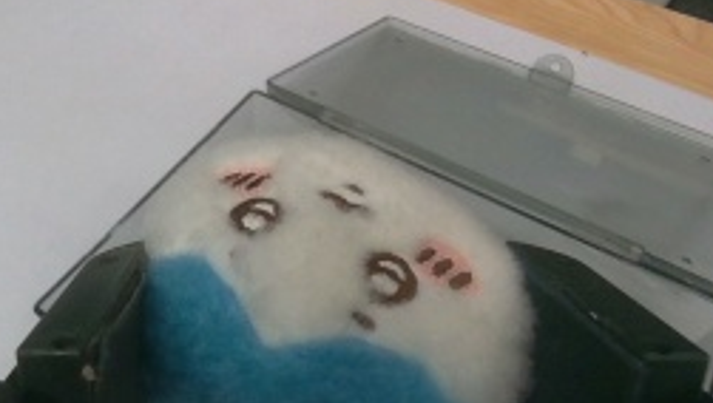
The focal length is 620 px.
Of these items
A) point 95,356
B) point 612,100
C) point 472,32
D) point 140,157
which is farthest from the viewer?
point 472,32

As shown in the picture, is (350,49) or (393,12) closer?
(350,49)

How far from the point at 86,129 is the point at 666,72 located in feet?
1.05

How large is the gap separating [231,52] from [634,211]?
0.21 m

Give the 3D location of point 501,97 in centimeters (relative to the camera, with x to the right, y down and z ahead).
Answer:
(7.0, -5.0, 32.5)

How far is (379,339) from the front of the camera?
0.222 ft

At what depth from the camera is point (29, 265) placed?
240 millimetres

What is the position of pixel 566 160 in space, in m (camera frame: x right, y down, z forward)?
(0.094, -0.018, 0.301)

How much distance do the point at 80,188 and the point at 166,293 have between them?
0.22 m

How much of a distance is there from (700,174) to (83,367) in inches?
11.86

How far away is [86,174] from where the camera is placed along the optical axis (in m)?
0.27

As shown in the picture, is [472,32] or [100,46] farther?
[472,32]

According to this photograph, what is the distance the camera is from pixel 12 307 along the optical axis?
0.23 meters

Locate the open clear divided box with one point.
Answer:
(521, 154)

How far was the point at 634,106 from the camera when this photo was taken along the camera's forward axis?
0.33 m

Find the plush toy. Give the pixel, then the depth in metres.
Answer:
[333,299], 0.068 metres

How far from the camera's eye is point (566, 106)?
1.067 feet

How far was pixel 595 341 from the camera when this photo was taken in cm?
7.5

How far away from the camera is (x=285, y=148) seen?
80 millimetres
